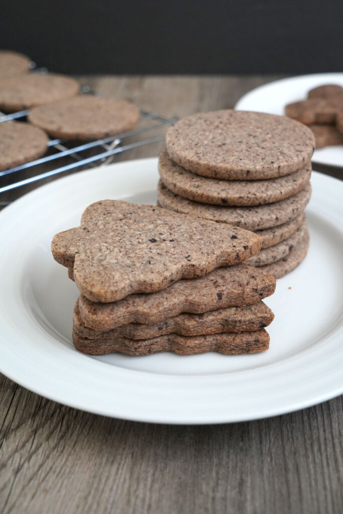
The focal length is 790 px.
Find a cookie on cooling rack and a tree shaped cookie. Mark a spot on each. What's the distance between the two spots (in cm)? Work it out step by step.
Cookie on cooling rack: at (86, 117), depth: about 50.0 cm
Tree shaped cookie: at (145, 249), depth: about 31.8 cm
Difference in the image plane: about 9.6 cm
Depth difference = 50.0 - 31.8 = 18.2 cm
Straight-line distance = sqrt(difference in the image plane^2 + depth difference^2) = sqrt(9.6^2 + 18.2^2) = 20.6 cm
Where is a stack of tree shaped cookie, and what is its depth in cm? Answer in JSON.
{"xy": [154, 287], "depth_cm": 30.4}
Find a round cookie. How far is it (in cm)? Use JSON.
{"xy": [238, 213], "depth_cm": 34.5}
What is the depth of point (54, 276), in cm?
36.7
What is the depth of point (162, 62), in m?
0.68
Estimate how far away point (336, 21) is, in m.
0.64
